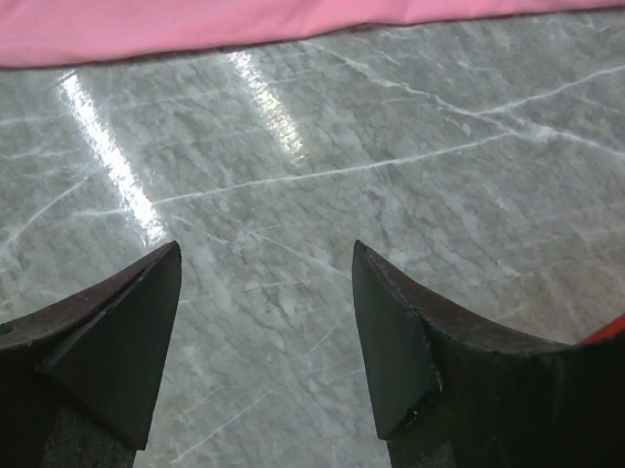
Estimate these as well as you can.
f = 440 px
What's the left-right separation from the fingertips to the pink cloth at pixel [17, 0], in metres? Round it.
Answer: It comes to 0.21 m to the left.
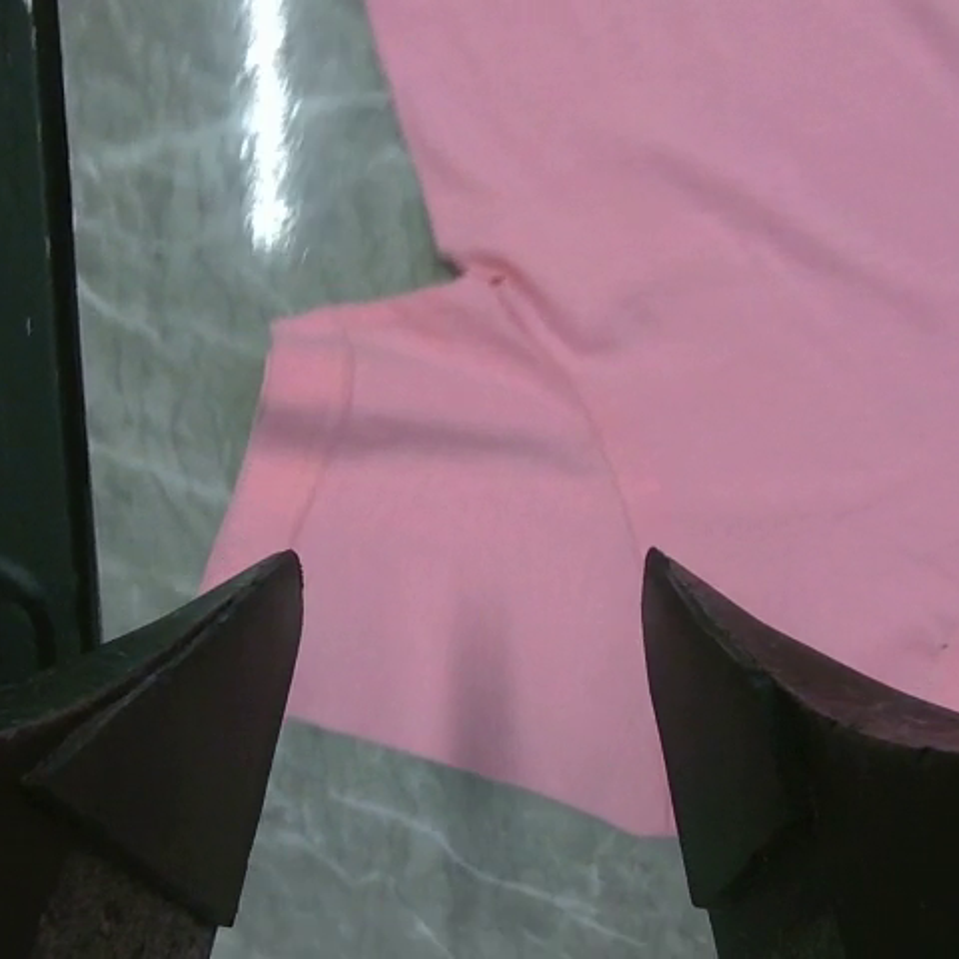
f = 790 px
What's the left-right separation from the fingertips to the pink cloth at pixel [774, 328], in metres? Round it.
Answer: It comes to 0.10 m to the right.
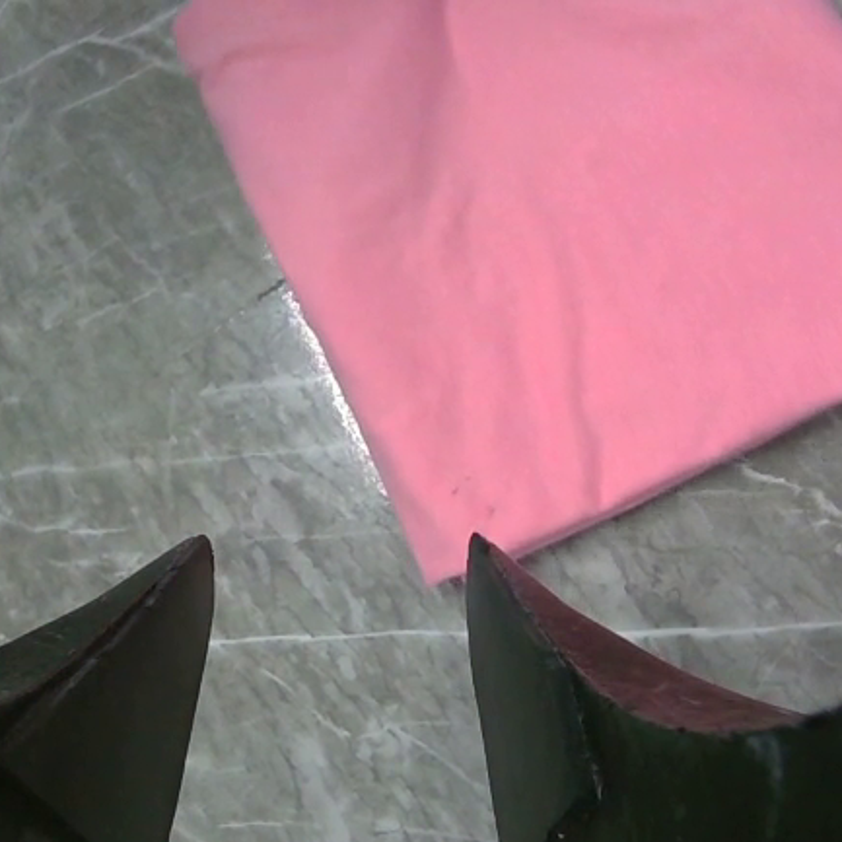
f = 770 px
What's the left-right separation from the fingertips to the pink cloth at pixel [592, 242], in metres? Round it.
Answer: It comes to 0.08 m to the right.
